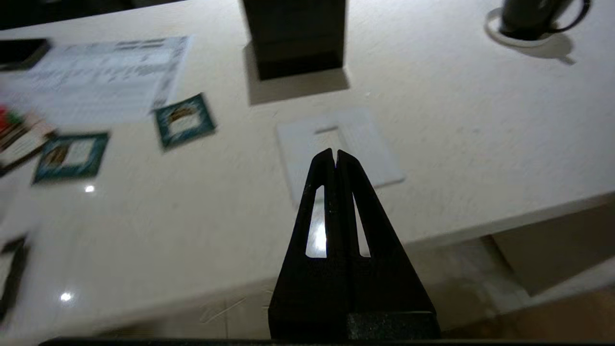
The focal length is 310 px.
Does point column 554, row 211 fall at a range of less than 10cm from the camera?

no

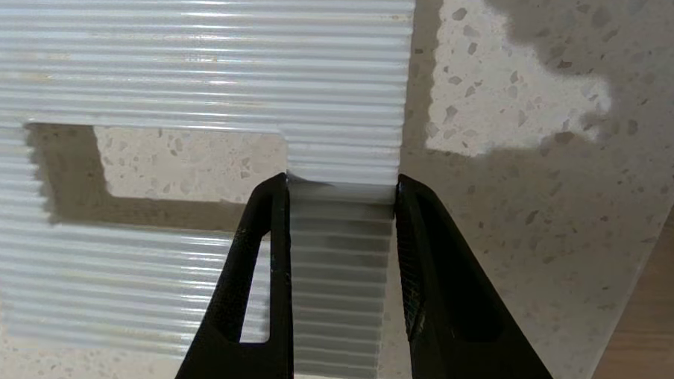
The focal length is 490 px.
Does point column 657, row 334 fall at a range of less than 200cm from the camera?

yes

